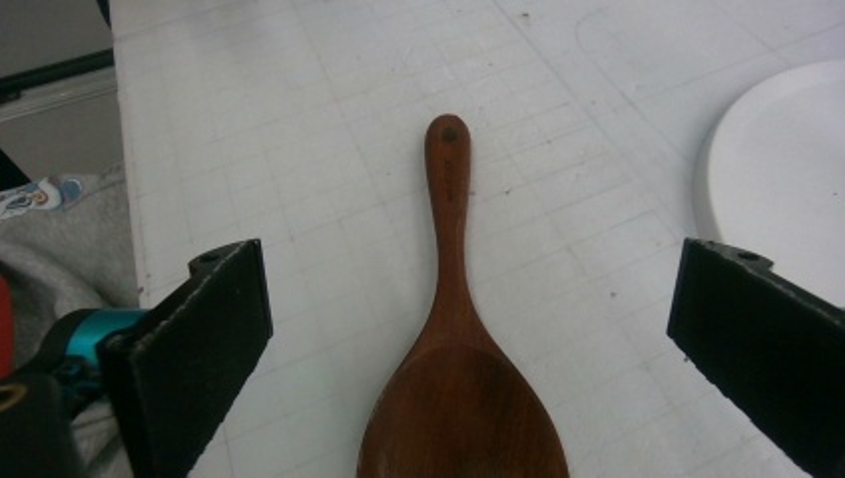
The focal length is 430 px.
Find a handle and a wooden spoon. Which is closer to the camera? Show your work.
Handle: at (447, 134), depth ≈ 22.2 cm
Wooden spoon: at (461, 423), depth ≈ 16.1 cm
Comparison: 16.1 < 22.2
Closer to the camera: wooden spoon
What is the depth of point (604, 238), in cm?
20.5
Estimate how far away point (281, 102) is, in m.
0.253
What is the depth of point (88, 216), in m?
0.307
